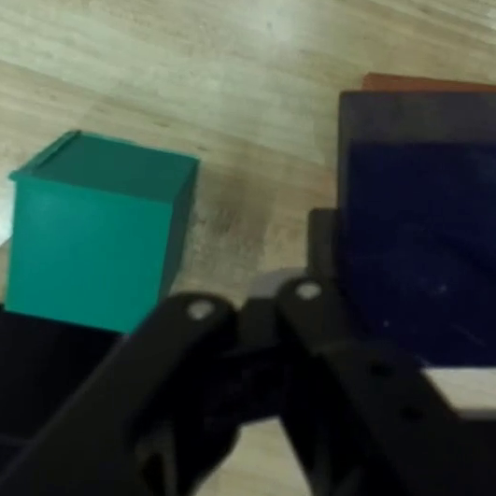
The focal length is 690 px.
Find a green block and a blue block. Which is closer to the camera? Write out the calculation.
Green block: at (105, 190), depth ≈ 19.2 cm
Blue block: at (470, 169), depth ≈ 13.3 cm
Depths: 13.3 < 19.2
Closer to the camera: blue block
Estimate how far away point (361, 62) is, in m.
0.226
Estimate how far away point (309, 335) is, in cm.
10.8
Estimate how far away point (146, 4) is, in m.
0.220
